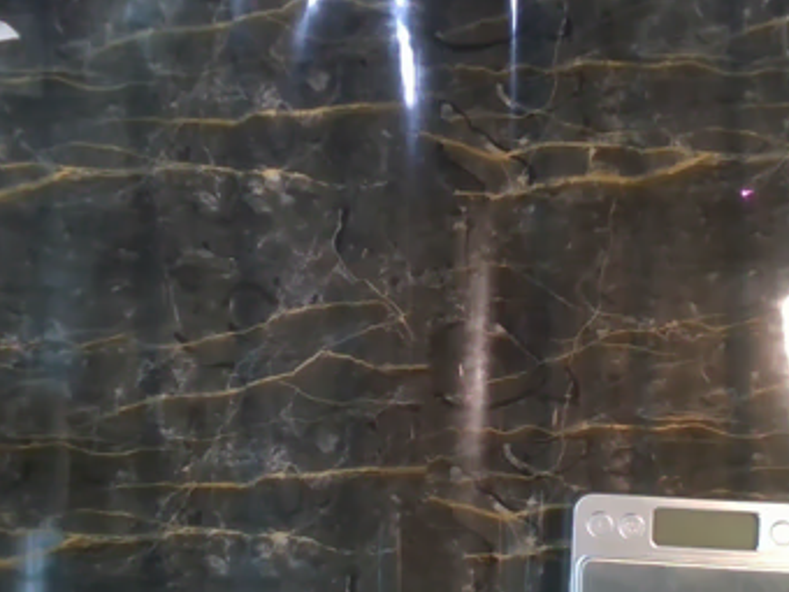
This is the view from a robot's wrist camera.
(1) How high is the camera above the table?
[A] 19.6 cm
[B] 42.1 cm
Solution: [B] 42.1 cm
